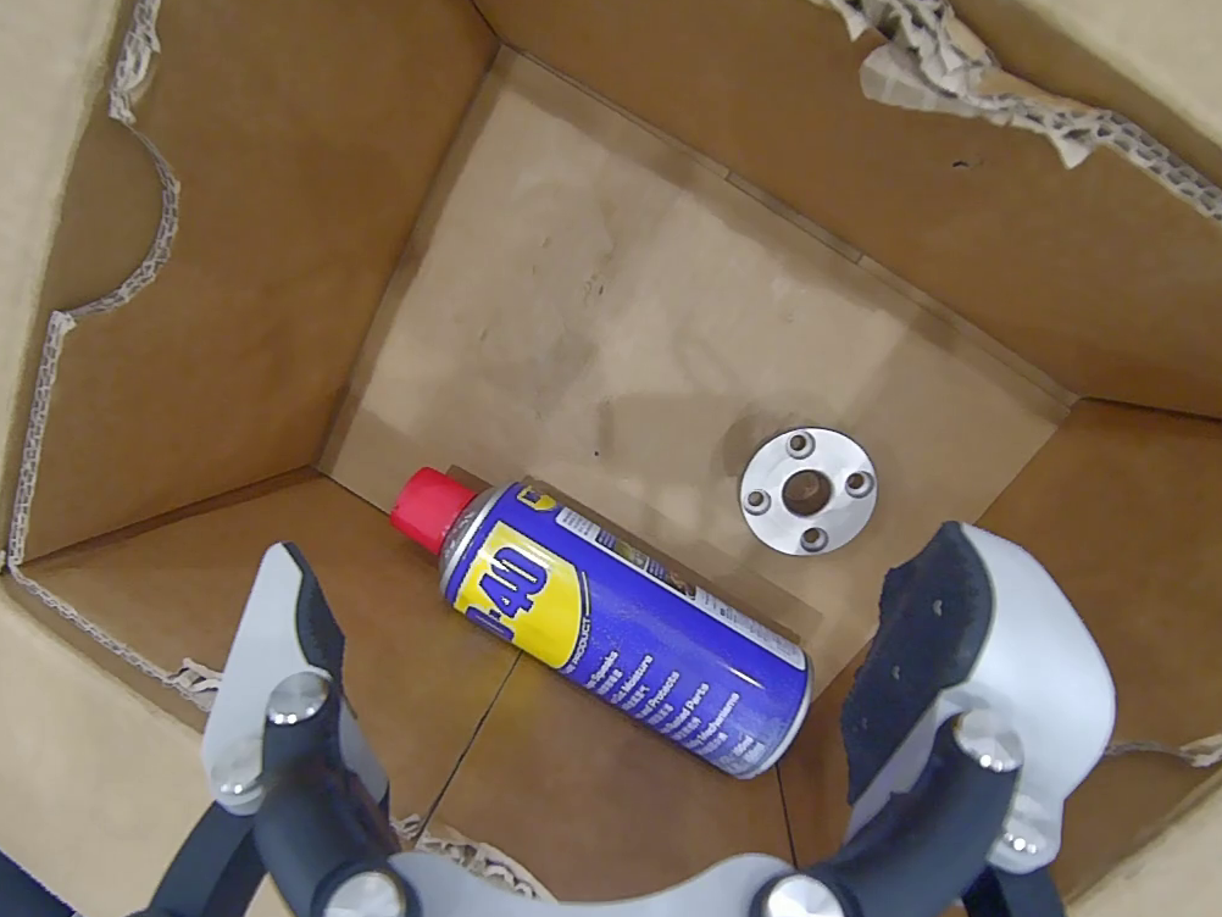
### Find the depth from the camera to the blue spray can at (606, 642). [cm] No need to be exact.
23 cm

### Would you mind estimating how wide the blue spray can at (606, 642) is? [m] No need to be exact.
0.06 m

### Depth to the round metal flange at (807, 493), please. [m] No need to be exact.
0.25 m

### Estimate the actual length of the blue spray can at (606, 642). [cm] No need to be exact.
19 cm

